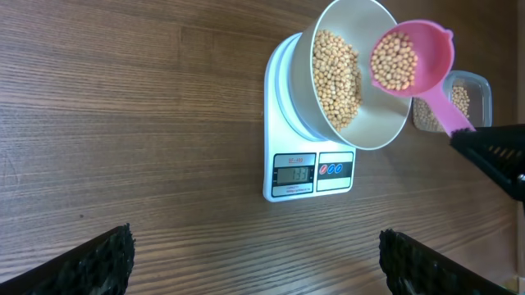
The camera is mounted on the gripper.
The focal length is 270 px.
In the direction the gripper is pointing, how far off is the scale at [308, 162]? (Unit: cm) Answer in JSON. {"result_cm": 23.6}
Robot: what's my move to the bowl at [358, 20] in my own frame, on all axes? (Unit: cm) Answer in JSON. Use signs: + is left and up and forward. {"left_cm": -11.4, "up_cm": 7.1, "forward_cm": 28.1}
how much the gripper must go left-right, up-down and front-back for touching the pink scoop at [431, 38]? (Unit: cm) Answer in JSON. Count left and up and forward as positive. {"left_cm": -15.4, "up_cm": 5.7, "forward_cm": 19.2}
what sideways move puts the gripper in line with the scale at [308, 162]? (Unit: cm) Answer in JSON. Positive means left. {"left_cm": -6.0}
